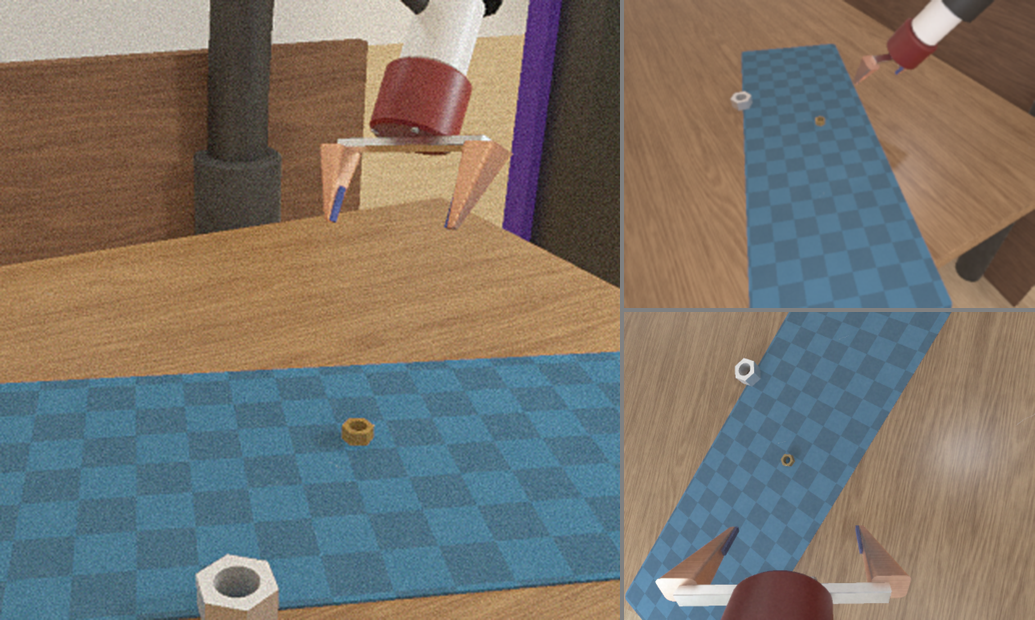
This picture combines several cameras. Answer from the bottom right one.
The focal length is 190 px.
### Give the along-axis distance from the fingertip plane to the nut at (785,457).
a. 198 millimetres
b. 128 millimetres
b

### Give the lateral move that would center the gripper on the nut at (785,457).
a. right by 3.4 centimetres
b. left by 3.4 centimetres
b

